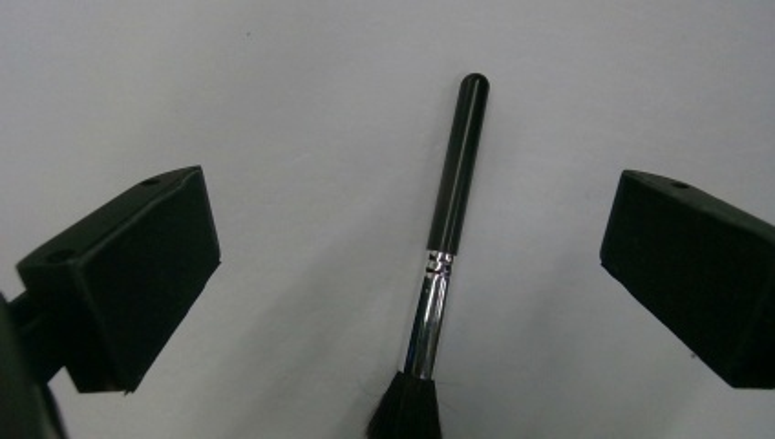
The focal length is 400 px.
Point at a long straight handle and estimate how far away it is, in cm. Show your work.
Position in the image: (474, 86)
Opposite edges: (441, 252), (478, 73)
Size in the image = √((478 − 441)² + (252 − 73)²) = 183 px
Actual size ≈ 7.4 cm
Depth = focal length × actual size ÷ size in the image = 400 × 7.4 ÷ 183 = 16.2 cm
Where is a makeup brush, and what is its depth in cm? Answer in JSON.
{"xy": [404, 419], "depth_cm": 14.0}
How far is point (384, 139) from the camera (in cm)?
16.5
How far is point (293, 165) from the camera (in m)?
0.16
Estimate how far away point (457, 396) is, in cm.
15.1
